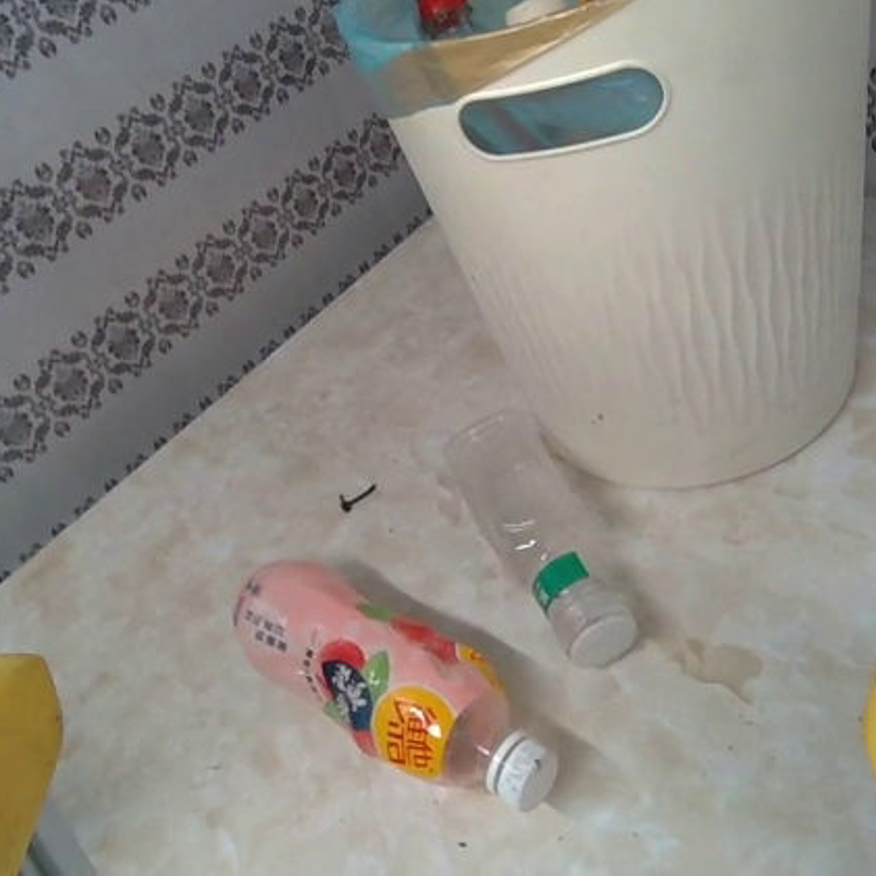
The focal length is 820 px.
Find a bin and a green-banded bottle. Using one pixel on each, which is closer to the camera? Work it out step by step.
Bin: at (683, 296), depth: about 38.0 cm
Green-banded bottle: at (531, 525), depth: about 45.5 cm
Comparison: 38.0 < 45.5
Closer to the camera: bin
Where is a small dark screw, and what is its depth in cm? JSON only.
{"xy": [354, 494], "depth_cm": 59.8}
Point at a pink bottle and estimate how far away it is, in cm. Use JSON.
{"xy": [383, 679], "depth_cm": 39.6}
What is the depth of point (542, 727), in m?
0.42
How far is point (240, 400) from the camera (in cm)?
74.3
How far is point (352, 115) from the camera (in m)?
0.88
